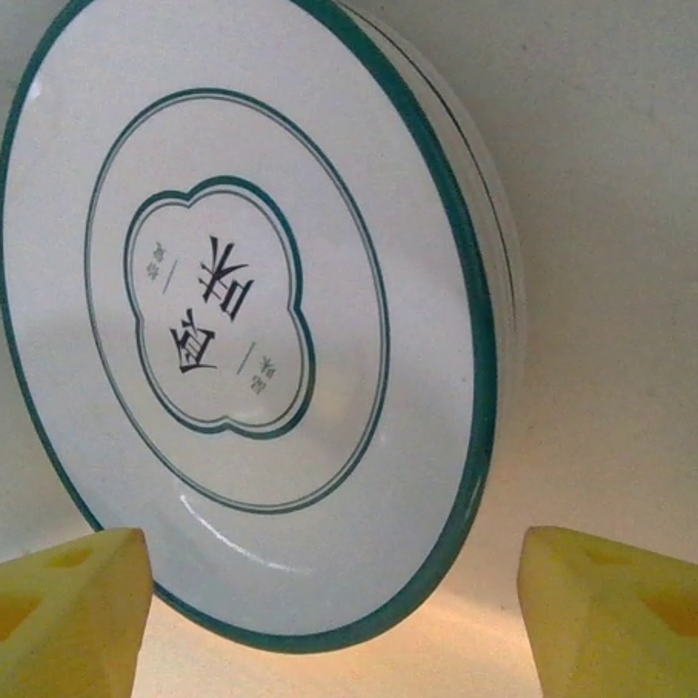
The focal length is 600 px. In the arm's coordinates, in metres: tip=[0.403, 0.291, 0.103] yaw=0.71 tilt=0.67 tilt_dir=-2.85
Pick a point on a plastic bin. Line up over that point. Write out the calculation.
Plastic bin: pixel (692, 191)
Going straight down, the gripper lands at: (451, 465)
Gap right in the image ≈ 0.035 m
Gap up in the image ≈ 0.057 m
Image right, in the arm's axes = (cos(yaw), sin(yaw)) = (cos(0.71), sin(0.71)) = (0.758, 0.652)
Image up, in the arm's axes = (-sin(yaw), cos(yaw)) = (-0.652, 0.758)
Move = gap right × image right + gap up × image up = 0.035 × (0.758, 0.652) + 0.057 × (-0.652, 0.758) = (-0.011, 0.066) m
Goal = tip + move = (0.403, 0.291) + (-0.011, 0.066) = (0.392, 0.357) m
Length of the move = √((-0.011)² + 0.066²) = 0.067 m
Lined up already (within 0.02 m)? 0.067 ≥ 0.02, so no
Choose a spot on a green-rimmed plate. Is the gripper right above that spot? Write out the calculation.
Green-rimmed plate: pixel (248, 314)
Going straight down, the gripper lands at: (451, 465)
Gap right in the image ≈ -0.057 m
Gap up in the image ≈ 0.027 m
Image right, in the arm's axes = (cos(yaw), sin(yaw)) = (cos(0.71), sin(0.71)) = (0.758, 0.652)
Image up, in the arm's axes = (-sin(yaw), cos(yaw)) = (-0.652, 0.758)
Move = gap right × image right + gap up × image up = -0.057 × (0.758, 0.652) + 0.027 × (-0.652, 0.758) = (-0.061, -0.017) m
Goal = tip + move = (0.403, 0.291) + (-0.061, -0.017) = (0.342, 0.274) m
Length of the move = √((-0.061)² + (-0.017)²) = 0.063 m
Lined up (within 0.02 m)? 0.063 ≥ 0.02, so no
